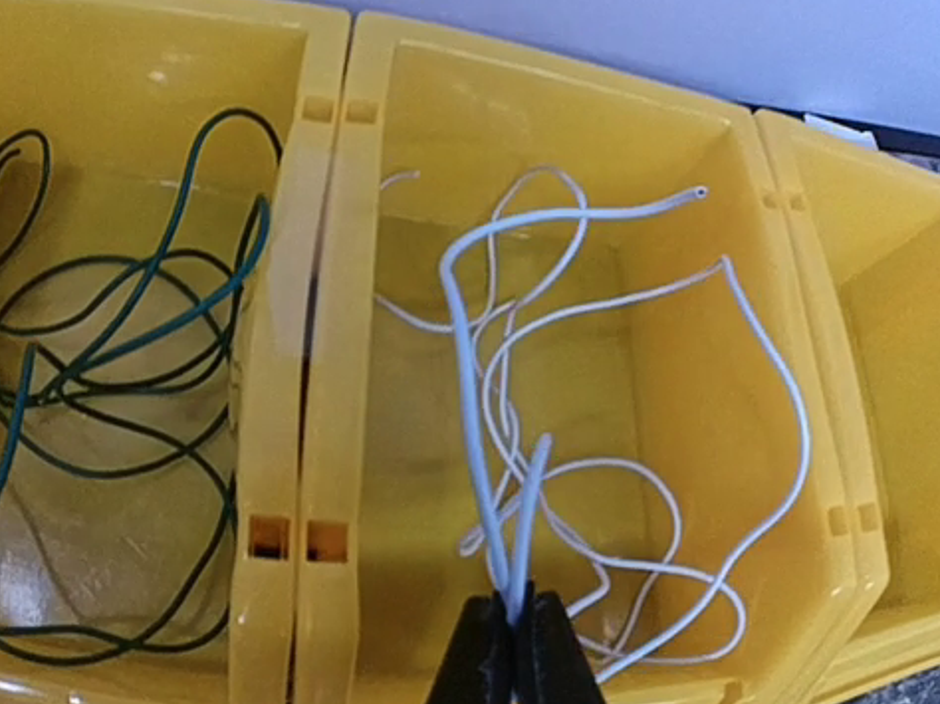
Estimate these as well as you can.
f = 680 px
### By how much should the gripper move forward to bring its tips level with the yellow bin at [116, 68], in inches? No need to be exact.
roughly 4 inches

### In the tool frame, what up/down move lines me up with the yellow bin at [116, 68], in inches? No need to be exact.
up: 3 inches

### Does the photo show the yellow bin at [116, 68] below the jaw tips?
no

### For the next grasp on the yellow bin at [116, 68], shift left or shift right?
left

